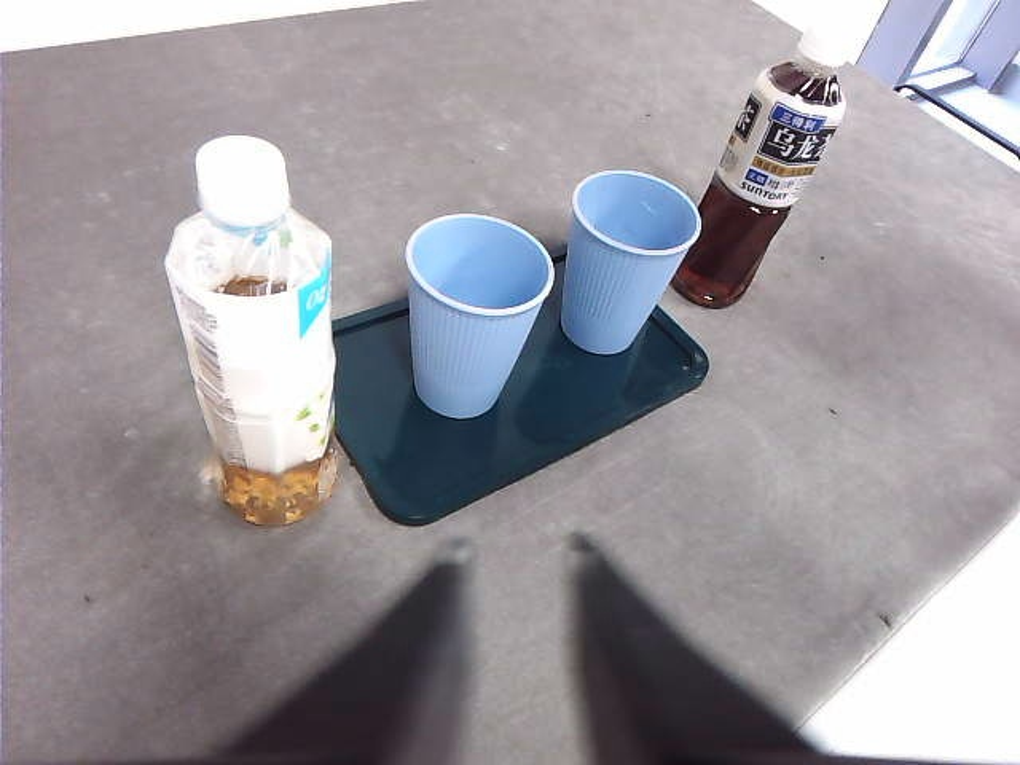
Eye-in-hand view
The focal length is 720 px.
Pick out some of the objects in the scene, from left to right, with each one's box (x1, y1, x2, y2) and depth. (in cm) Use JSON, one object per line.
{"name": "clear plastic bottle", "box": [166, 135, 338, 524], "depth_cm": 27.3}
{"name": "dark green tray", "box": [333, 253, 708, 526], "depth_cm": 43.5}
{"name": "light blue cup", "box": [406, 214, 555, 419], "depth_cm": 45.0}
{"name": "light blue cup", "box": [561, 171, 701, 354], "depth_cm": 50.3}
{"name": "dark brown tea bottle", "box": [673, 32, 845, 308], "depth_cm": 45.2}

